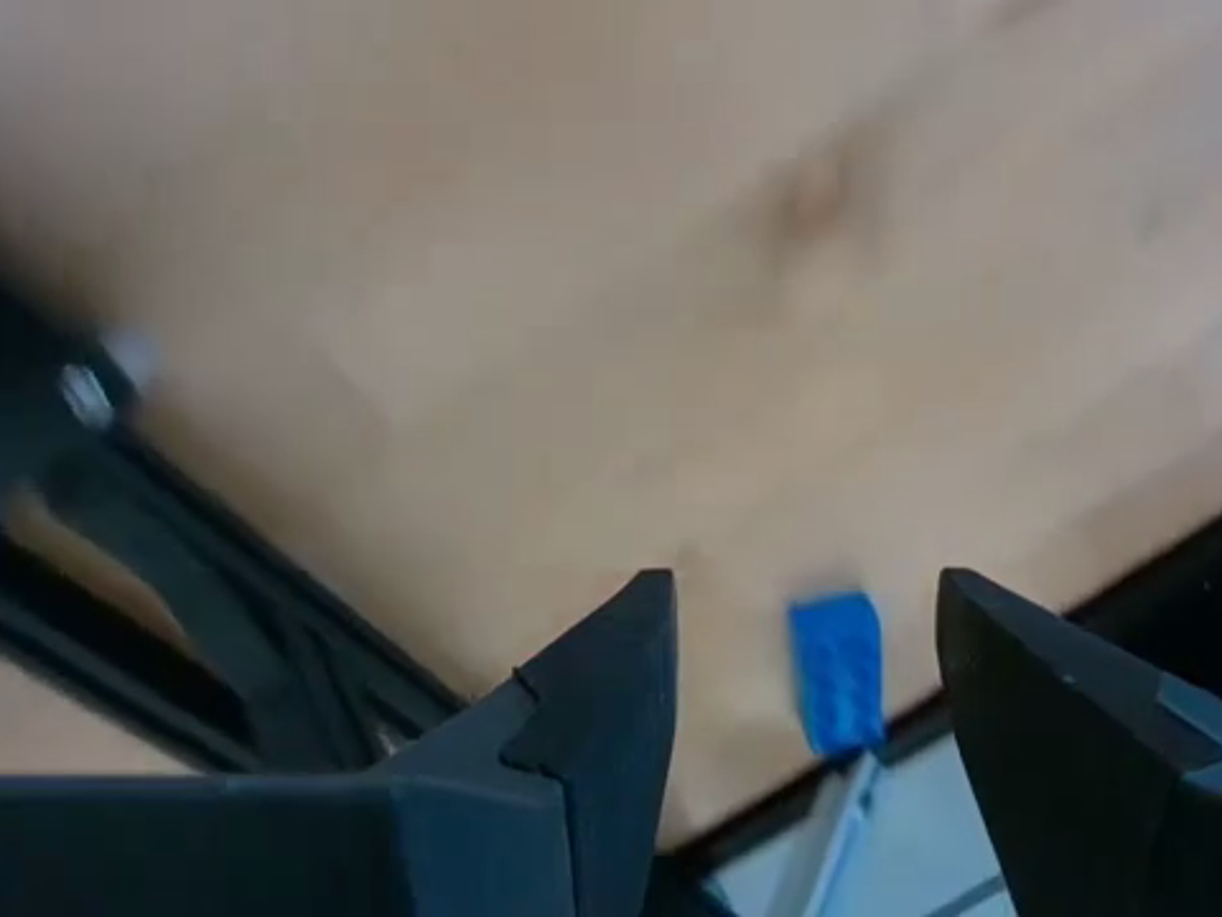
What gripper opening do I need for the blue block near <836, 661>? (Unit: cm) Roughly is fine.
3
